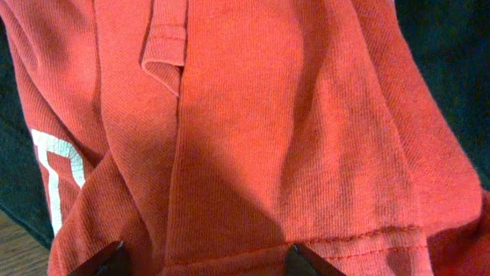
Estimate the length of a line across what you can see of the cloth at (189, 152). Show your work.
True size ≈ 14.9 cm
Edges: (36, 152), (462, 152)
Size in pixels = 462 − 36 = 426 px
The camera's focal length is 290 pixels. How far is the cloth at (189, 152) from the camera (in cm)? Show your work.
Depth = focal length × true size ÷ size in pixels = 290 × 14.9 ÷ 426 = 10.1 cm
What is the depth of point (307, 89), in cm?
10.4
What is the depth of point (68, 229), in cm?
9.4
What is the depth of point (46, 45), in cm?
10.1
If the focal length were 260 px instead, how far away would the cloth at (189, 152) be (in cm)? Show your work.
Depth = focal length × true size ÷ size in pixels = 260 × 14.9 ÷ 426 = 9.1 cm
